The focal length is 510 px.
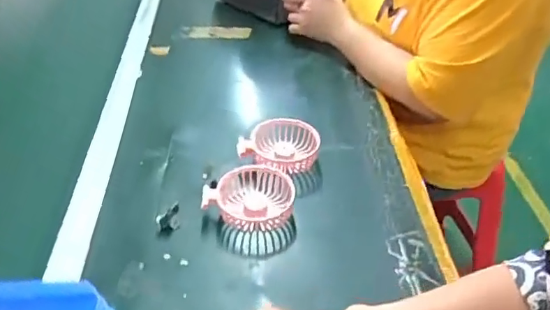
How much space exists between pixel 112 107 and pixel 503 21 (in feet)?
4.07

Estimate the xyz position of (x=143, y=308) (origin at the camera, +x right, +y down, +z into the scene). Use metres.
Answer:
(-0.131, 0.153, 0.509)

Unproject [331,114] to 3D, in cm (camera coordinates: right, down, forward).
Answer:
(9.9, -7.0, 89.1)

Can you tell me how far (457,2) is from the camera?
70.6 cm

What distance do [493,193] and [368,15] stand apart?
0.48 metres

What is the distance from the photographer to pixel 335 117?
88.8 centimetres

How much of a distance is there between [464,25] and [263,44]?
0.38 meters

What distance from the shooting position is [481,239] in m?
1.19

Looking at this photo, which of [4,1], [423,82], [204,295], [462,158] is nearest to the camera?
[204,295]

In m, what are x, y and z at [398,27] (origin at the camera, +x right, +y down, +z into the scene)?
(0.200, -0.206, 0.827)

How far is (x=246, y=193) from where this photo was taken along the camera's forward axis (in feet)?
2.08

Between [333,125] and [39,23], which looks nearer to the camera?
[333,125]

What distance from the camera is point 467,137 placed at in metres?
0.85

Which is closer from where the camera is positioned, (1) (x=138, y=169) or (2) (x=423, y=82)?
(1) (x=138, y=169)

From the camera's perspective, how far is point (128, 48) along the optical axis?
4.579 ft

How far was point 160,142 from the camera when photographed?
75.6 centimetres

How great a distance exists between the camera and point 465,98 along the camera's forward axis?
2.554ft

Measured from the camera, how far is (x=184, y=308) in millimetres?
505

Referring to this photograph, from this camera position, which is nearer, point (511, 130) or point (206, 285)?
point (206, 285)

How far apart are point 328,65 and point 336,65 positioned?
1.5 centimetres

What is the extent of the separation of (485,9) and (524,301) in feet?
1.42

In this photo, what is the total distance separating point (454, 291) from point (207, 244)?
271 millimetres

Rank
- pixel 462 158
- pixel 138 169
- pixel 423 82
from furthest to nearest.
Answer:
pixel 462 158, pixel 423 82, pixel 138 169
